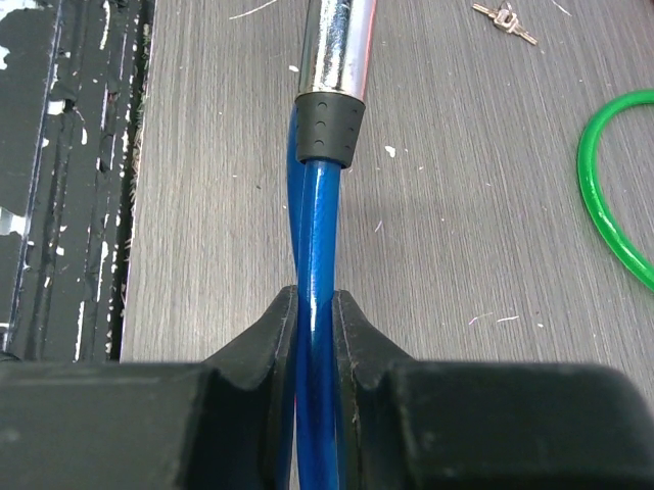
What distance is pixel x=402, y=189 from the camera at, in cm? That's 31.0 centimeters.
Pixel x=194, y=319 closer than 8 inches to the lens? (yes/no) no
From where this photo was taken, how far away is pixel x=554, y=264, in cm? About 30.4 centimeters.
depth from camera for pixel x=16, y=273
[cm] The depth is 26.2 centimeters.
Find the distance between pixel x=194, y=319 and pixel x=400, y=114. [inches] Best guess: 8.9 inches.
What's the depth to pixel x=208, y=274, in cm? About 27.7 centimeters from the camera.
